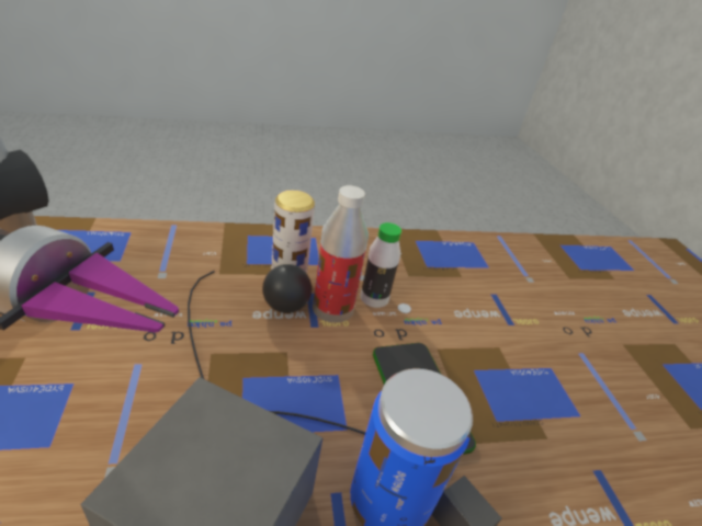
Q1. Which is the far one, the bottle near (382, 266) or the point at (222, 433)?
Options: the bottle near (382, 266) | the point at (222, 433)
A1. the bottle near (382, 266)

Q2. Would you say the can near (293, 229) sits under 1 meter away from the camera?
Options: No | Yes
A2. Yes

Q3. Quick one: depth of the jar near (409, 448)?
Options: 0.106 meters | 0.230 meters | 0.156 meters | 0.338 meters
A3. 0.338 meters

